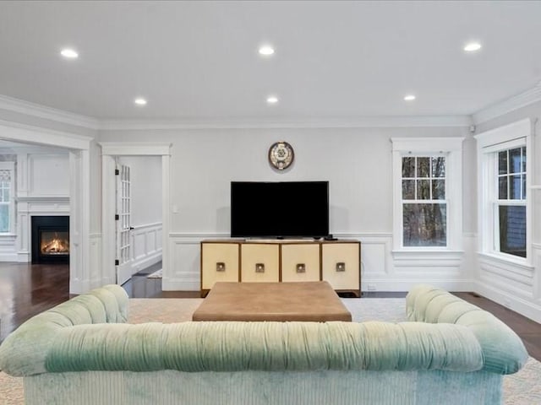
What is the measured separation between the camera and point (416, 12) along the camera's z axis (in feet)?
7.57

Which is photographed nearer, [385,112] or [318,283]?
[318,283]

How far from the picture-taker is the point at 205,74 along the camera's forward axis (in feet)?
11.3

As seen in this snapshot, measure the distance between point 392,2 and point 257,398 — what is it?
229 centimetres

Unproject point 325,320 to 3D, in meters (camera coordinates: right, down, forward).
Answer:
(0.40, 0.87, 2.65)

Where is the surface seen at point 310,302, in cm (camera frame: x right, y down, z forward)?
(33, 83, 297)

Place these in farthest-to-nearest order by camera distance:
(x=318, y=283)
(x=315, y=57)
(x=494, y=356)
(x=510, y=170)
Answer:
(x=510, y=170)
(x=318, y=283)
(x=315, y=57)
(x=494, y=356)

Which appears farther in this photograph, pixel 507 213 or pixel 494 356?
pixel 507 213

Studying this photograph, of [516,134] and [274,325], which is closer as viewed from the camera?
[274,325]

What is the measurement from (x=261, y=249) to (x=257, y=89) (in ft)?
7.06

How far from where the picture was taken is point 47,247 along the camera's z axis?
8.05 m

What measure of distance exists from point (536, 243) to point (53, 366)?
4.65 m

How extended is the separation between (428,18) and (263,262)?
348 cm

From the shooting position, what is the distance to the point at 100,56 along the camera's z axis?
3.01 meters

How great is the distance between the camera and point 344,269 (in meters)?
4.93

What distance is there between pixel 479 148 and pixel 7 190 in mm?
9607

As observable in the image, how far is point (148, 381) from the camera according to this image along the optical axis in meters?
1.38

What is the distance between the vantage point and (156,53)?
2.95m

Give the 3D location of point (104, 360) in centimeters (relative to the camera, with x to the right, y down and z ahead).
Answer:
(-63, 60, 136)

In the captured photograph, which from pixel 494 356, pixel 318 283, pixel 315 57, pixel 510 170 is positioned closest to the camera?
pixel 494 356

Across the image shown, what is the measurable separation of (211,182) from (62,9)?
330 centimetres

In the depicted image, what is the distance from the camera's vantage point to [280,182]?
511 cm

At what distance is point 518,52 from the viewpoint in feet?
9.73
